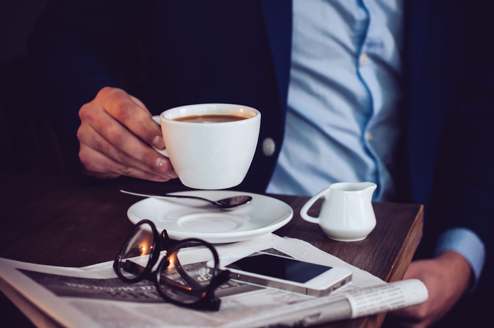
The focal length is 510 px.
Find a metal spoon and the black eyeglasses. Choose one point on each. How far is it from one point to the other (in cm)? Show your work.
Metal spoon: at (217, 203), depth ≈ 55.8 cm
Black eyeglasses: at (170, 267), depth ≈ 41.6 cm
Offset across the image ≈ 5.1 cm
Depth offset = 55.8 − 41.6 = 14.2 cm
Distance = √(offset across the image² + depth offset²) = √(5.1² + 14.2²) = 15.1 cm
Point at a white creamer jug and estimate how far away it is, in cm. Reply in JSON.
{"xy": [345, 211], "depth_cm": 48.3}
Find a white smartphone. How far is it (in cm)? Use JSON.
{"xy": [288, 273], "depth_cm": 39.6}
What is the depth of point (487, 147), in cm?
76.6
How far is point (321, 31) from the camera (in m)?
0.774
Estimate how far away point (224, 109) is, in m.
0.523
